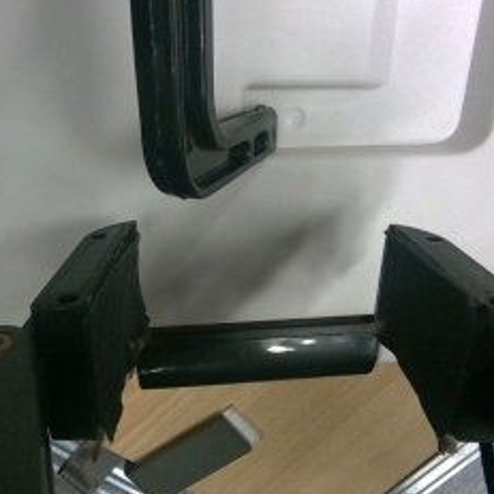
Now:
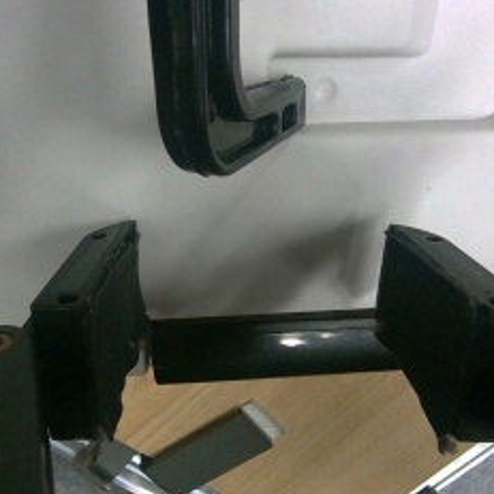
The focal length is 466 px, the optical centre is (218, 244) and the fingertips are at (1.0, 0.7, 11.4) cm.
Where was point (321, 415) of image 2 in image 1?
[299, 418]
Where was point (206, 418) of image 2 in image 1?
[188, 423]
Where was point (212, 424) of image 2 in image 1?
[194, 429]
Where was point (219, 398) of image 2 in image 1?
[201, 404]
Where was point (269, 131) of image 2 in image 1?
[242, 156]
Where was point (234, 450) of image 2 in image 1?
[214, 454]
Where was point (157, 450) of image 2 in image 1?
[140, 455]
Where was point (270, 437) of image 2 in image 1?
[249, 441]
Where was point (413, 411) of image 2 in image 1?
[387, 413]
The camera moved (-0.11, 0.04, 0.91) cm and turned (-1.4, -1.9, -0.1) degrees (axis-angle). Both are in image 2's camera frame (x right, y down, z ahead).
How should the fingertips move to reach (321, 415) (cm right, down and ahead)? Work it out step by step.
Same point in image 1: (299, 418)
Lens distortion: small
Without the rotation = (299, 418) rotated by (1.4, 1.9, 0.1) degrees = (314, 406)
Disparity in y = 406 - 415 = -9 px, too small to triangulate
Depth ~ 16.4 cm
Right of the camera = (x - centre x) * depth / focal length = (321 - 218) * 16.4 / 466 = 3.6 cm
Down from the camera = (y - centre y) * depth / focal length = (415 - 244) * 16.4 / 466 = 6.0 cm
From the fingertips = (right, down, depth) - fingertips = (3.6, 6.0, 16.4) - (1.0, 0.7, 11.4) = (2.6, 5.3, 5.0) cm
Would the fingertips close on that exact spot? no
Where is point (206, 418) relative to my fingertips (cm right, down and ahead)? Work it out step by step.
Same point in image 1: (188, 423)
Lens distortion: small
Without the rotation = (188, 423) rotated by (1.4, 1.9, 0.1) degrees = (203, 410)
Disparity in y = 410 - 418 = -8 px, too small to triangulate
Depth ~ 16.0 cm
Right of the camera = (x - centre x) * depth / focal length = (206 - 218) * 16.0 / 466 = -0.4 cm
Down from the camera = (y - centre y) * depth / focal length = (418 - 244) * 16.0 / 466 = 6.0 cm
From the fingertips = (right, down, depth) - fingertips = (-0.4, 6.0, 16.0) - (1.0, 0.7, 11.4) = (-1.4, 5.3, 4.6) cm
Would the fingertips close on that exact spot? no
